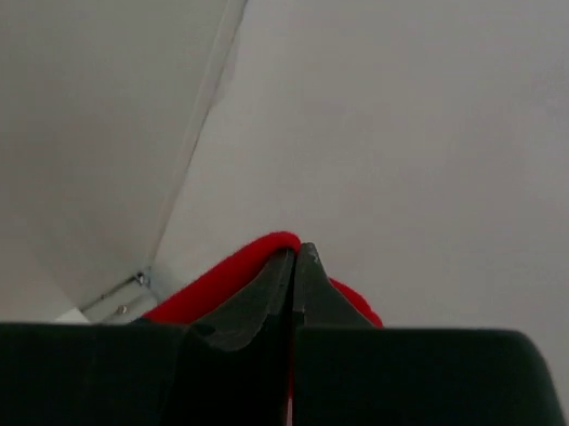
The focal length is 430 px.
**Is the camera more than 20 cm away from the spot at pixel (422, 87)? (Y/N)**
Y

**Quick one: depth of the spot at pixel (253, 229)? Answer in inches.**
16.6

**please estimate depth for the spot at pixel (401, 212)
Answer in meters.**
0.315

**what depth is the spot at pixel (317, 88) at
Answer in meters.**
0.316

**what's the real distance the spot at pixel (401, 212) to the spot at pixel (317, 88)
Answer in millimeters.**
113

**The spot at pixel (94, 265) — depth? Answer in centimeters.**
44.5

